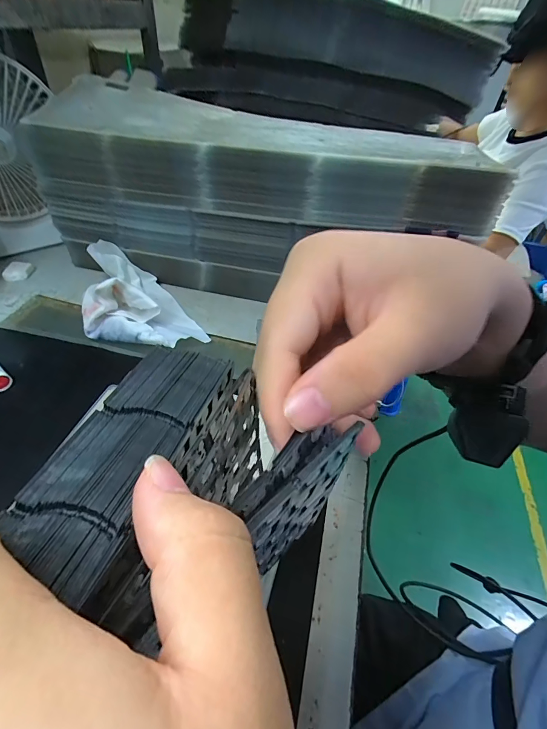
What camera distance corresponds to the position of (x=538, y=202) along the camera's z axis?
0.79 m

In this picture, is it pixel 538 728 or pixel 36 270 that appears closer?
pixel 538 728

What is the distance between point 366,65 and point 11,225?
1.640ft

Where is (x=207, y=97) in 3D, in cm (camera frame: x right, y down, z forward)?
(-11.3, -45.5, 58.4)

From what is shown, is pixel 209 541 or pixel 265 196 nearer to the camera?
pixel 209 541

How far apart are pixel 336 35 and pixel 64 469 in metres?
0.58

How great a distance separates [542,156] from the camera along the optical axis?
2.560 ft

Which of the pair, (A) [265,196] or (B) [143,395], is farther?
(A) [265,196]

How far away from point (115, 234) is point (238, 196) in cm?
14.8

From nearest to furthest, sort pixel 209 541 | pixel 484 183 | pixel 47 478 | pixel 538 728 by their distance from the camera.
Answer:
pixel 209 541
pixel 47 478
pixel 538 728
pixel 484 183

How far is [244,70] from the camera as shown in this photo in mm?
507

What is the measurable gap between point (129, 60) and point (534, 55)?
85.1 centimetres

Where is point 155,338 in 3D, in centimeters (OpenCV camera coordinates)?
(-11.3, -2.5, 32.9)

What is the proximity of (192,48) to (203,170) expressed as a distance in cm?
37.7

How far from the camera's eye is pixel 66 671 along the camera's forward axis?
51mm

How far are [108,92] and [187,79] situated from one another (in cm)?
28.3

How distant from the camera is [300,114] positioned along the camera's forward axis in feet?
1.77

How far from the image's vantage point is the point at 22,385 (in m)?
0.30

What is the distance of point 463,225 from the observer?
12.17 inches

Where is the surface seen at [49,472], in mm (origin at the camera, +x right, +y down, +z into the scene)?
(-64, 31, 99)

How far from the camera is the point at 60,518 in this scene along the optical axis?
9.1 centimetres

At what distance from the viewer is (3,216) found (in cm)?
42.4

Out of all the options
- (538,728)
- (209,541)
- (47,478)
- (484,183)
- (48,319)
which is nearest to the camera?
(209,541)
